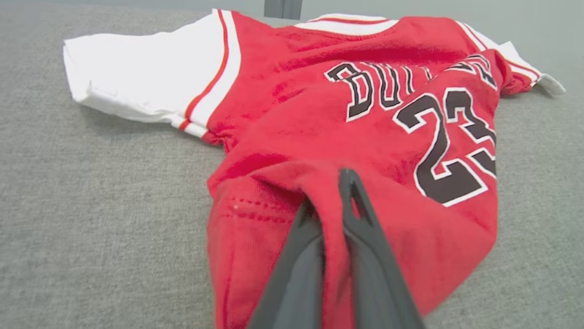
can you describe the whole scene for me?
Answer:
a red bulls jersey with black and white lettering and white sleeves is lying on a grey fabric-like surface. dark gripper fingers reach in from the bottom of the view and are pinching part of the red cloth.
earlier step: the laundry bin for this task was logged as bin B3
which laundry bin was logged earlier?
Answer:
bin B3
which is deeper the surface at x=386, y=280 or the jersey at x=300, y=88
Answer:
jersey at x=300, y=88
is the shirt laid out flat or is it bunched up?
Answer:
it's partly bunched up, with the lower part pulled into folds at the gripper.
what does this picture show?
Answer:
it shows a gripper grabbing a red and white sports shirt on a grey surface.
